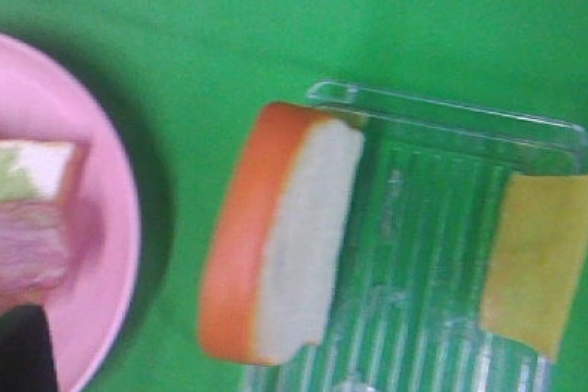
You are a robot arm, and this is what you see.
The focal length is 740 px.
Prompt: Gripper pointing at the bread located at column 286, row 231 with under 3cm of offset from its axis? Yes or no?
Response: no

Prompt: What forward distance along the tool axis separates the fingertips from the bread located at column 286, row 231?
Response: roughly 13.3cm

